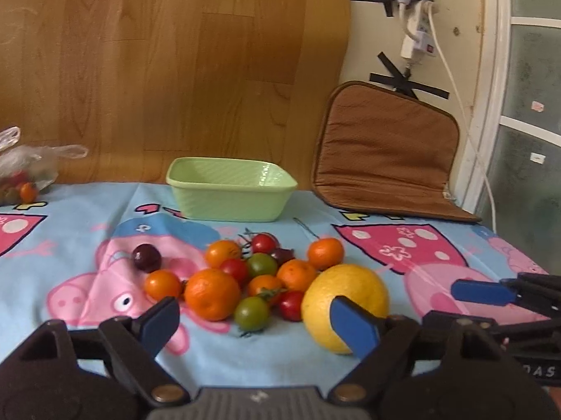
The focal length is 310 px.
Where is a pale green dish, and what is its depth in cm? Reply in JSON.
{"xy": [210, 189], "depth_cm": 36.9}
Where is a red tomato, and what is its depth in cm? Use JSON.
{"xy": [288, 304], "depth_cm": 23.6}
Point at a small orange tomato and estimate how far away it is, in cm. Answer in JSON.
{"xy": [160, 284], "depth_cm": 23.6}
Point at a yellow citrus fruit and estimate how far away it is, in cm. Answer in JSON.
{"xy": [355, 282], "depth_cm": 20.1}
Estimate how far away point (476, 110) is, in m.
0.61
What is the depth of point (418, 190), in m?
0.65
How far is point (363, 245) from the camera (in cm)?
38.3
